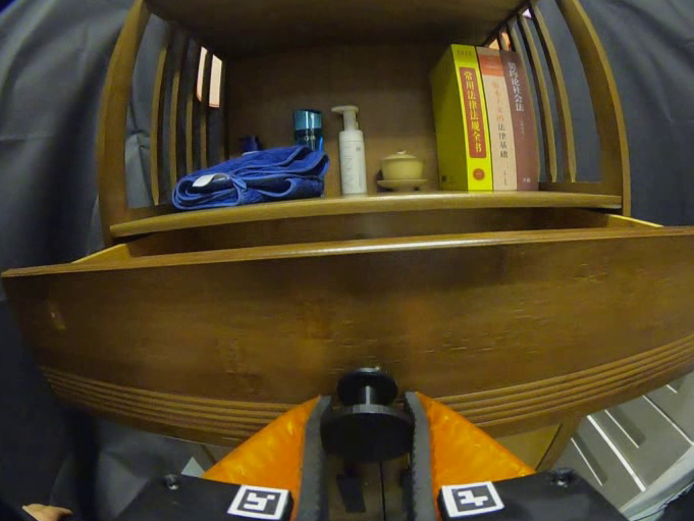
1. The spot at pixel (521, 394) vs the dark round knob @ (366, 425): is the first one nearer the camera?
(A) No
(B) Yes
A
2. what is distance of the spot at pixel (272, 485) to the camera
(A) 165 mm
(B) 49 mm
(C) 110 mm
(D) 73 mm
D
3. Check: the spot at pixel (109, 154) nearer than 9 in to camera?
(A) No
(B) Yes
A
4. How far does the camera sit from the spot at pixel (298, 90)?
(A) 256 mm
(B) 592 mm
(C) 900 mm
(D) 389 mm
B
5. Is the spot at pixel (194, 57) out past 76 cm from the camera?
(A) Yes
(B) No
B
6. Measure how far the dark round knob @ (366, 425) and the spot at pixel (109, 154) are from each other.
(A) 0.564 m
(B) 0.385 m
B
